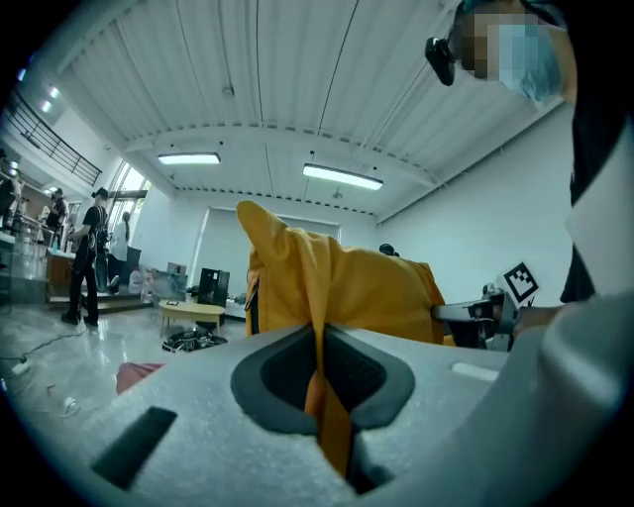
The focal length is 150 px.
[INFO] d(the point at (336, 185), the point at (292, 125)) (m): 1.46
[INFO] d(the point at (232, 220), the point at (211, 161)) (m): 1.89
[INFO] d(the point at (400, 250), the point at (428, 255)) (m): 0.77
[INFO] the point at (400, 250) or the point at (428, 255) in front: point at (428, 255)
[INFO] farther item, the point at (292, 125) vs the point at (232, 220): point at (232, 220)
[INFO] camera depth of the point at (211, 161) (m): 1.74
[INFO] depth reading for the point at (336, 185) (m): 2.81
[INFO] the point at (386, 124) z-depth (m): 1.38
